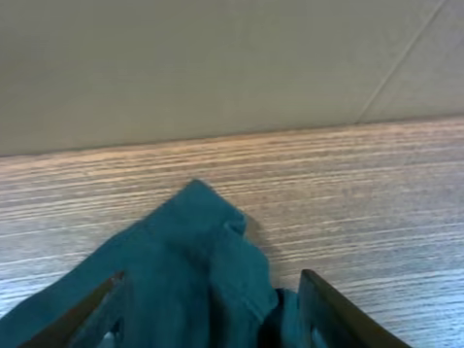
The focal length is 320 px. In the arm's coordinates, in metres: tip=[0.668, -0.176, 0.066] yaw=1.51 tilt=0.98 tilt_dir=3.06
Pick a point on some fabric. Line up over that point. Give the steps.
Fabric: pixel (194, 298)
Going straight down, the gripper lands at: (210, 311)
Gap right in the picture ~ -0.008 m
Gap up in the picture ~ 0.007 m
Picture right, in the arm's axes = (cos(yaw), sin(yaw)) = (cos(1.51), sin(1.51)) = (0.061, 0.998)
Picture up, in the arm's axes = (-sin(yaw), cos(yaw)) = (-0.998, 0.061)
Move = gap right * picture right + gap up * picture up = -0.008 * (0.061, 0.998) + 0.007 * (-0.998, 0.061) = (-0.007, -0.008) m
New position = tip + move = (0.668, -0.176) + (-0.007, -0.008) = (0.661, -0.184) m
Length of the move = sqrt((-0.007)**2 + (-0.008)**2) = 0.011 m
Lined up before moving (within 0.02 m)? 0.011 < 0.02, so yes
